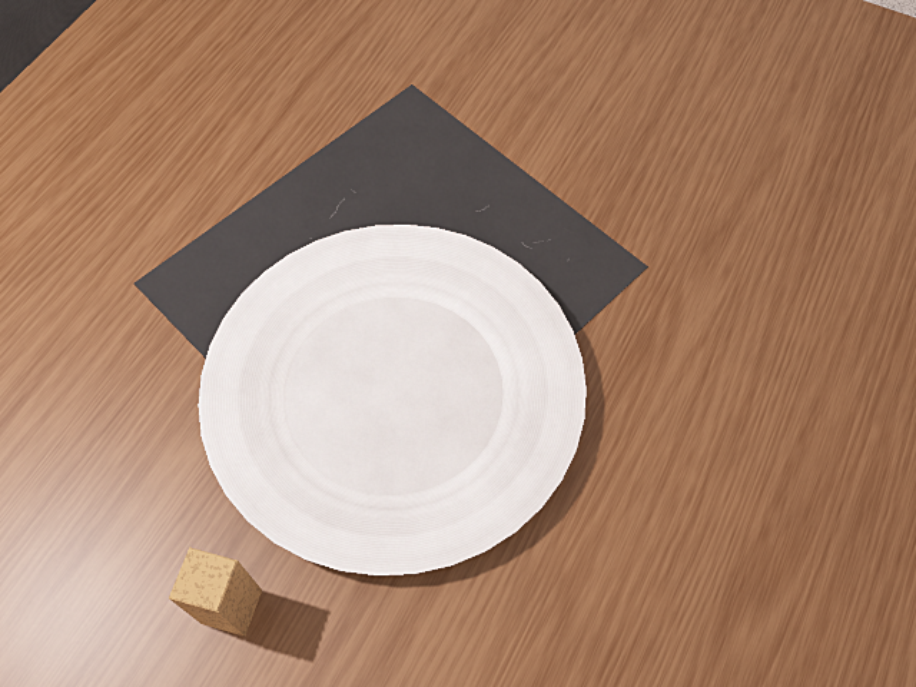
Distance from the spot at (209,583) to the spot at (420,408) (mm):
178
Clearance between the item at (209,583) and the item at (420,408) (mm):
25
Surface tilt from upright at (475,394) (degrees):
90
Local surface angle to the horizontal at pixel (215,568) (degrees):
0
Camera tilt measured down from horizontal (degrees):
62
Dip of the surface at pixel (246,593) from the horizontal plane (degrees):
90
